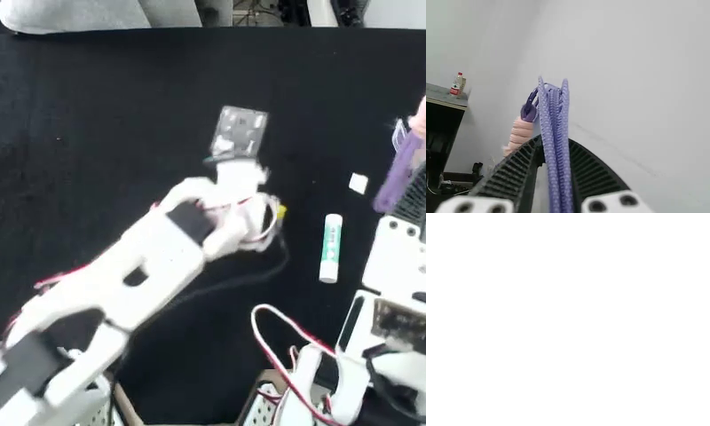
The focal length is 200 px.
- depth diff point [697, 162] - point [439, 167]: -1.1 m
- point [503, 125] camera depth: 1.3 m
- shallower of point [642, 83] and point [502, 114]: Point [642, 83]
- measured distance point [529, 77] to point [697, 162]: 1.0 m
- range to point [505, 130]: 1.3 m
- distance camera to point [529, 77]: 1.2 m
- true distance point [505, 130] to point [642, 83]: 0.9 m
